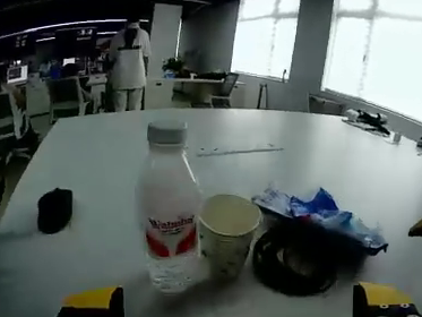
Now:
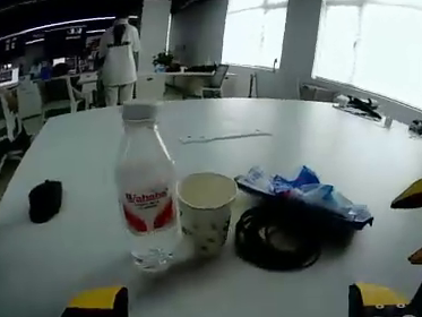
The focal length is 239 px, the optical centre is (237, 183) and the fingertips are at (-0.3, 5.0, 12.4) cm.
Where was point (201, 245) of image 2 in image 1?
[221, 267]
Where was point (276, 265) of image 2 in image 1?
[294, 290]
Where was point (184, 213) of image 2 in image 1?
[205, 237]
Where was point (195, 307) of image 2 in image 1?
out of view
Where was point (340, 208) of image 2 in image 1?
[357, 234]
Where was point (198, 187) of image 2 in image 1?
[221, 211]
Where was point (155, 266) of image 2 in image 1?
[172, 287]
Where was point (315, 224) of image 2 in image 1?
[332, 249]
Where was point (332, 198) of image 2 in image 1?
[349, 224]
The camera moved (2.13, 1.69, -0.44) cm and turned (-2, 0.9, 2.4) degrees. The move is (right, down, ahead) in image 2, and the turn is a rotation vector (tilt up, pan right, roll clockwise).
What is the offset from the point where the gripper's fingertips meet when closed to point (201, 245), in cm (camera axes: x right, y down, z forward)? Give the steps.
Same point in image 1: (221, 267)
Lens distortion: small
Without the rotation = (221, 267) rotated by (2, -0.9, -2.4) degrees = (221, 258)
Parallax in x = 221 - 201 = 20 px
Pixels from centre = 221 - 237 = -16 px
Depth = (focal length · move right - pixels from centre · move ahead) / parallax = (239 · 2.13 - (-16) · (-0.44)) / 20 = (509.07 - 7.04) / 20 = 502.03 / 20 = 25.1 cm
Right of the camera ≈ -3.9 cm
Down from the camera ≈ 6.7 cm
Offset = (right, down, depth) - fingertips = (-3.9, 6.7, 25.1) - (-0.3, 5.0, 12.4) = (-3.6, 1.7, 12.7) cm
Between the fingers? no
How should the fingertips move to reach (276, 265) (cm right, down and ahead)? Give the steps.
Same point in image 1: (294, 290)
Lens distortion: too large to triangulate
Depth ≈ 26.5 cm
Right of the camera ≈ 4.5 cm
Down from the camera ≈ 9.6 cm
Offset = (right, down, depth) - fingertips = (4.5, 9.6, 26.5) - (-0.3, 5.0, 12.4) = (4.8, 4.6, 14.1) cm
Between the fingers? no
